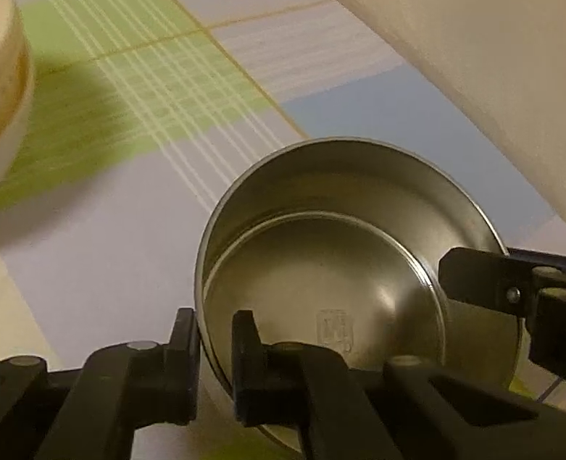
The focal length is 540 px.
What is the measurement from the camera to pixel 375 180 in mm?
197

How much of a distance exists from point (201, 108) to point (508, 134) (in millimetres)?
206

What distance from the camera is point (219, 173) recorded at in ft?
0.906

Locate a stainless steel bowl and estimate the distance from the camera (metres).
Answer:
(349, 239), 0.210 metres

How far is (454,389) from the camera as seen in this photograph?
89 millimetres

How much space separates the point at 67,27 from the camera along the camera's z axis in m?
0.304

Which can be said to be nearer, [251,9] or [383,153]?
[383,153]

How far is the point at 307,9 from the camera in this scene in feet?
1.221

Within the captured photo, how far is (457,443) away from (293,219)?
141mm

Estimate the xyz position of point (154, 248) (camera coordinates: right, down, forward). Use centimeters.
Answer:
(-5.9, 0.9, 24.4)

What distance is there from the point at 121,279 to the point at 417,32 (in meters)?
0.268

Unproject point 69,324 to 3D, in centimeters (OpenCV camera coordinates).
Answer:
(-9.0, 4.1, 21.5)

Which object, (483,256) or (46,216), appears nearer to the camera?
(483,256)

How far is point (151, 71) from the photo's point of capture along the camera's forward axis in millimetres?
301

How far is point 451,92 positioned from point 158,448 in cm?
29.8

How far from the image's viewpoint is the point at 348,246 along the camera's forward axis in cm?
21.0

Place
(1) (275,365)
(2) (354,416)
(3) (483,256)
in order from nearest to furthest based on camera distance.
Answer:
(2) (354,416), (1) (275,365), (3) (483,256)

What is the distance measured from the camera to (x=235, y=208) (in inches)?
7.21
